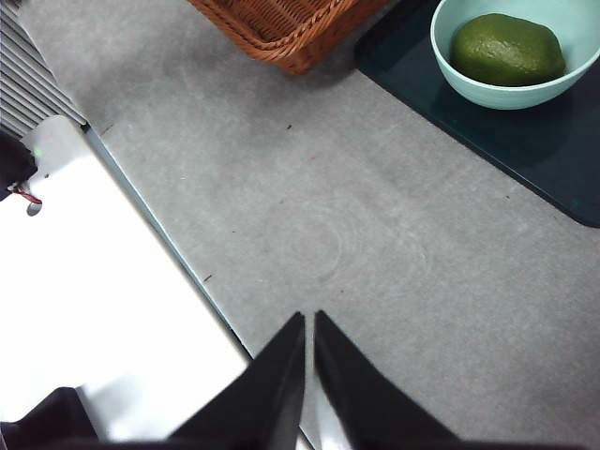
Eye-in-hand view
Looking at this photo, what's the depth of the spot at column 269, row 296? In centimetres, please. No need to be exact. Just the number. 34
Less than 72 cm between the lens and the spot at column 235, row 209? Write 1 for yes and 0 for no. 1
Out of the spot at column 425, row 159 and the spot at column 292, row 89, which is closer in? spot at column 425, row 159
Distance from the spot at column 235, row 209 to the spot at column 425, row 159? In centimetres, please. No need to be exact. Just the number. 17
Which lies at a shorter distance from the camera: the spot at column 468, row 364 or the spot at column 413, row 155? spot at column 468, row 364
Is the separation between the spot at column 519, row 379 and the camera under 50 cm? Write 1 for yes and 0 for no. 1
